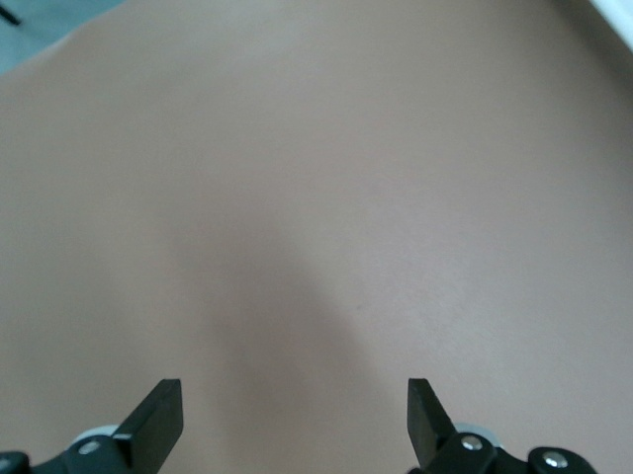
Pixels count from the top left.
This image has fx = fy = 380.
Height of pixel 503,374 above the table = 0mm
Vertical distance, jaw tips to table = 204mm
